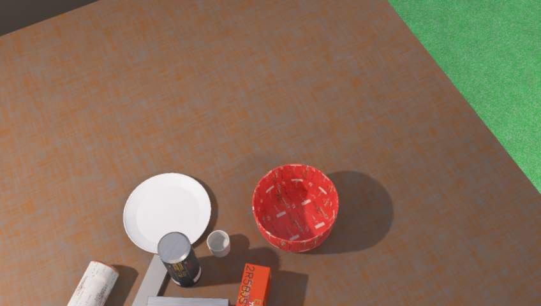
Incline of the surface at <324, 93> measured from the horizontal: 0 degrees
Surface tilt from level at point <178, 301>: 0 degrees
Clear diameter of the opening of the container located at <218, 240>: 36 millimetres
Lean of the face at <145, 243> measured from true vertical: 67 degrees
